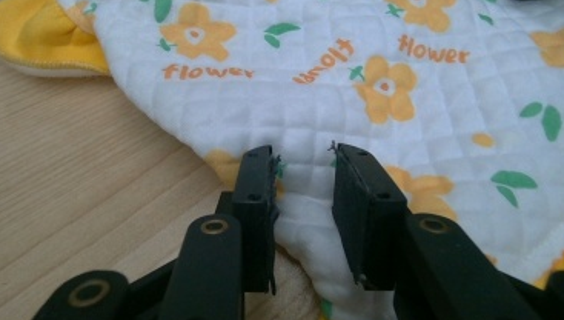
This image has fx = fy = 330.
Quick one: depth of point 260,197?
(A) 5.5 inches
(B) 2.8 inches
B
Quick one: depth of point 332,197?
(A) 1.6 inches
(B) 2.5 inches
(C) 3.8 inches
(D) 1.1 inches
C
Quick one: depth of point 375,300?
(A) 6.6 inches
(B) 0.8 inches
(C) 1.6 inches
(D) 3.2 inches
D
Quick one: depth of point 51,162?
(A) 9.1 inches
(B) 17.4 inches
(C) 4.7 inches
C
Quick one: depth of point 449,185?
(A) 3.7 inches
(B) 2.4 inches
A
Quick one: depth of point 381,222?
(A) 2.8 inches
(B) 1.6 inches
A
